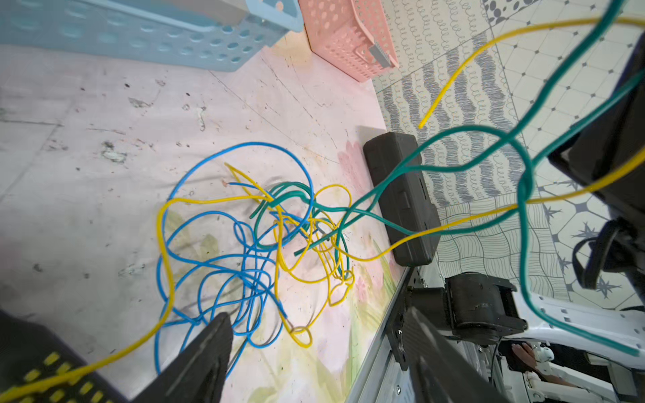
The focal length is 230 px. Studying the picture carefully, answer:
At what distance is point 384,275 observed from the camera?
377mm

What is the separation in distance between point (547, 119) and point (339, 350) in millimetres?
610

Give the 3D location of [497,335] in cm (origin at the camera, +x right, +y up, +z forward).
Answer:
(24.4, -17.8, 30.8)

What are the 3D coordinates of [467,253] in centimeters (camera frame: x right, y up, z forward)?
(41.4, -14.9, 62.6)

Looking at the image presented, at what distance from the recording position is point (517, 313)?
316mm

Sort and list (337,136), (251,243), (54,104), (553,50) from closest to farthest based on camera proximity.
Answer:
(54,104) < (251,243) < (337,136) < (553,50)

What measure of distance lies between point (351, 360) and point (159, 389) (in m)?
0.250

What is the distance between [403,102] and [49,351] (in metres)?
0.713

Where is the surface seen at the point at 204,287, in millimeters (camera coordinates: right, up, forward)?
(-78, -58, 155)

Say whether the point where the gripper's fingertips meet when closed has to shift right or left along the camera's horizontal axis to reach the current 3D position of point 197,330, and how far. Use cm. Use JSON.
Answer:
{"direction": "left", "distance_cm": 7.8}

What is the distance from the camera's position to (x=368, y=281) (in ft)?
1.093

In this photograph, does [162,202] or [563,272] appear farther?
[563,272]

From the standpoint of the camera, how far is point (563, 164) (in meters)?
0.159

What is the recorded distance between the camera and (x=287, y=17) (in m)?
0.157

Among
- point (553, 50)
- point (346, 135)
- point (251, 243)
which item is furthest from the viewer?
point (553, 50)

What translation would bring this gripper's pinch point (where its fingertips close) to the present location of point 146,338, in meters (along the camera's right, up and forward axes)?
(-0.092, -0.021, 0.026)

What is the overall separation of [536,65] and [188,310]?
715 millimetres

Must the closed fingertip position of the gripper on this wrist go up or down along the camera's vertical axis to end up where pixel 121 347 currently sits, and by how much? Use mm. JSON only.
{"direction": "down", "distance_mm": 23}

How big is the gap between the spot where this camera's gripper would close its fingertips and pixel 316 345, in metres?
0.155

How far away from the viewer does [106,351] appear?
113 mm

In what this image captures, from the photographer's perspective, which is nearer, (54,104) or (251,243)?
(54,104)

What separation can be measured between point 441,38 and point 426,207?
407mm

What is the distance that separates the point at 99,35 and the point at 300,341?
0.803ft

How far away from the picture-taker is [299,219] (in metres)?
0.238

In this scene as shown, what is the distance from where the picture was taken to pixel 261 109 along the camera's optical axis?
0.239 metres

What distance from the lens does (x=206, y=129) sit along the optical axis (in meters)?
0.183
